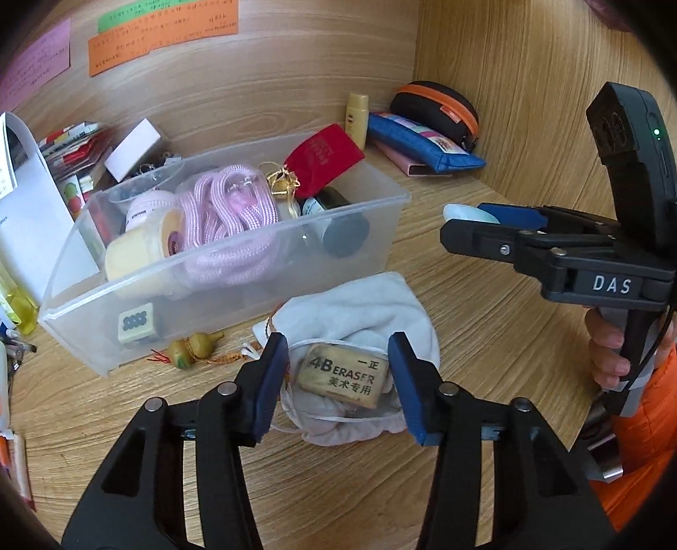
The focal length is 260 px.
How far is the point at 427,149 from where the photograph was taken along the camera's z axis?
0.968ft

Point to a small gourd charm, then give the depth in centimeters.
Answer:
(188, 349), 14.1 centimeters

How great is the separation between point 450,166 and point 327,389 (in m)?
0.309

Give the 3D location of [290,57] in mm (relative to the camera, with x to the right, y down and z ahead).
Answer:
(-70, -311, 272)

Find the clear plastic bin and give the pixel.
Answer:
[237,271]

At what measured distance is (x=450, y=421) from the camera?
0.060 meters

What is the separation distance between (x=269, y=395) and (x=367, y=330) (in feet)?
0.238

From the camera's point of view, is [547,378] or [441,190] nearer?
[547,378]

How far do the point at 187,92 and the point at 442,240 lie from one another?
0.351 metres

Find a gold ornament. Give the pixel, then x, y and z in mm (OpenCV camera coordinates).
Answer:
(286, 184), at (-46, -78, 213)

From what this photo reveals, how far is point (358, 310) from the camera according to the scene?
0.144 meters

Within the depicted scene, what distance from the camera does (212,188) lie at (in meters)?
0.184

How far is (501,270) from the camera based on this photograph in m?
0.225

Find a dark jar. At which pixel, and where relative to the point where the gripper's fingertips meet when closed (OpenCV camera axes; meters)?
[339,224], offset (0.000, -0.064, 0.020)

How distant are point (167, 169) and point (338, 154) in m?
0.165

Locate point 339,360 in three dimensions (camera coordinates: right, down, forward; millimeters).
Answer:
(0, 39, 114)

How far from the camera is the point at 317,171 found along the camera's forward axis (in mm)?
209

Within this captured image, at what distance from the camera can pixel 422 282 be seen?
21.0cm

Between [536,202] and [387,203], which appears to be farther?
[536,202]

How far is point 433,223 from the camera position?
270 mm

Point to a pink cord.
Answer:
[231,212]

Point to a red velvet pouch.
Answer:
[324,159]
